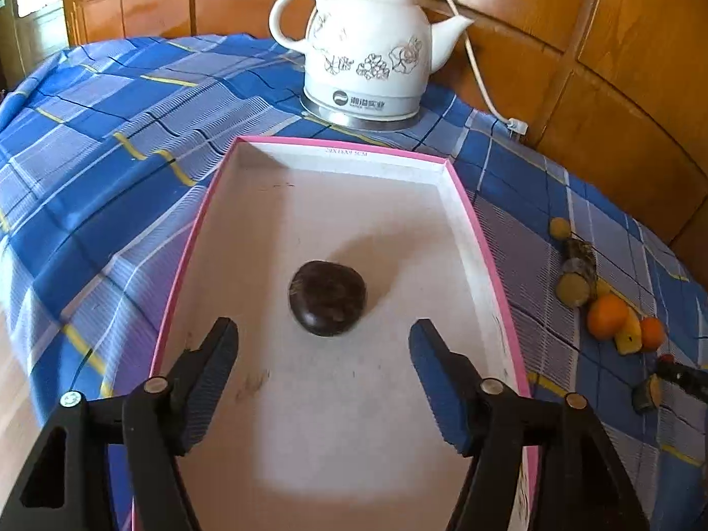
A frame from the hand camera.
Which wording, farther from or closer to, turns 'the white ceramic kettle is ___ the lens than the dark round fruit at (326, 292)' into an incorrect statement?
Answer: closer to
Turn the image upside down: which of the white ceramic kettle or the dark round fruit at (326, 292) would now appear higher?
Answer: the dark round fruit
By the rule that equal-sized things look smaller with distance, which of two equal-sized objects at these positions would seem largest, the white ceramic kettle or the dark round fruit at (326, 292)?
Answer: the dark round fruit
